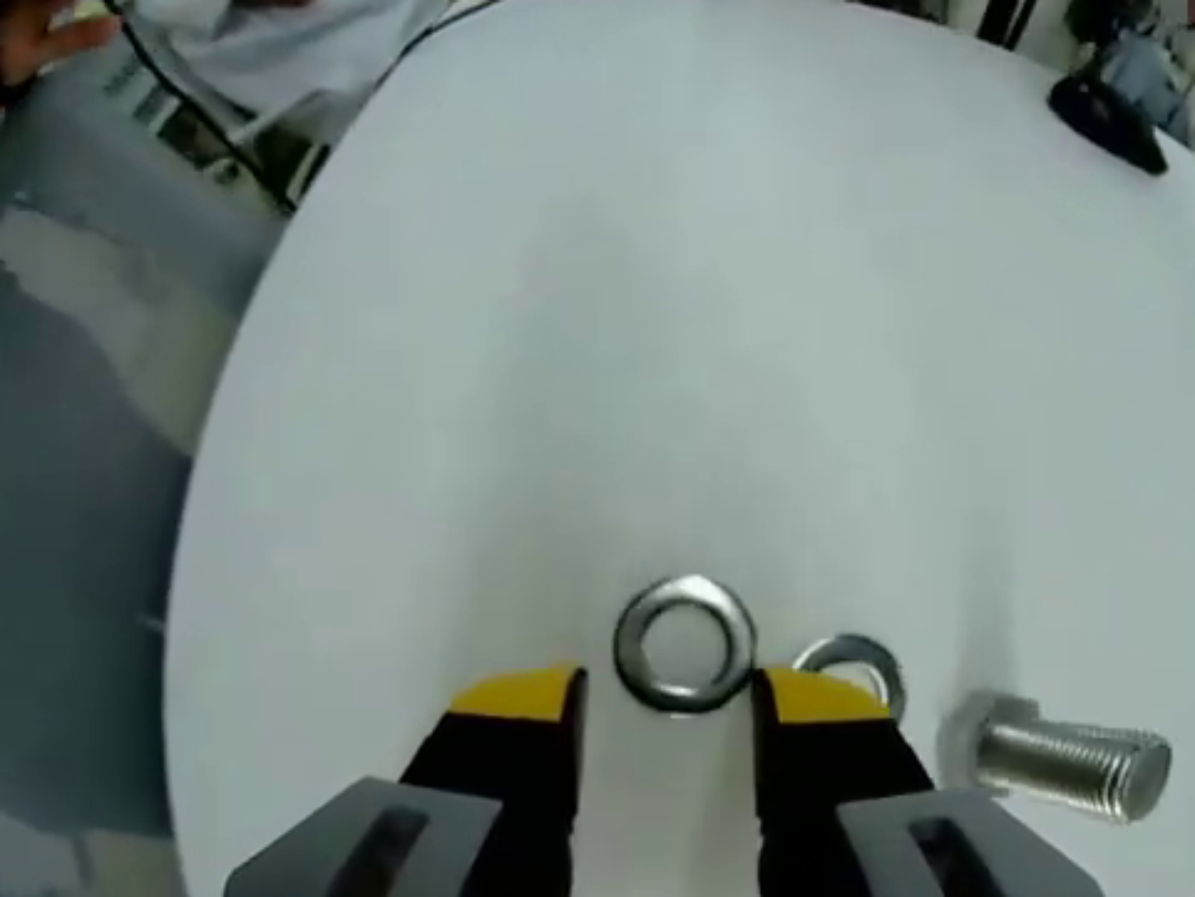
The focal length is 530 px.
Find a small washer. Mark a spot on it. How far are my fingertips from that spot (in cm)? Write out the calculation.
Where the fingertips would meet: pixel (662, 681), depth ~ 12.5 cm
Small washer: pixel (677, 592), depth ~ 12.8 cm
Ahead = object depth - fingertip depth = 12.8 - 12.5 = 0.3 cm
Right of the fingertips ~ 0.4 cm
Down from the fingertips ~ -2.4 cm
Straight-line distance = sqrt(ahead**2 + right**2 + down**2) = sqrt(0.3**2 + 0.4**2 + (-2.4)**2) = 2.5 cm
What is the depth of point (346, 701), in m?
0.118
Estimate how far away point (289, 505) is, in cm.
13.9
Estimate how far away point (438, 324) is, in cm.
15.9
